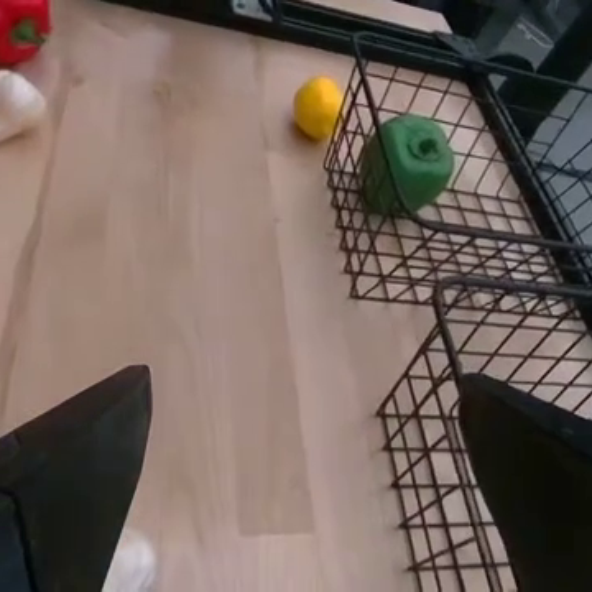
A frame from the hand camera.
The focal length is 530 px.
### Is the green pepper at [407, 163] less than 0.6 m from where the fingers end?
Yes

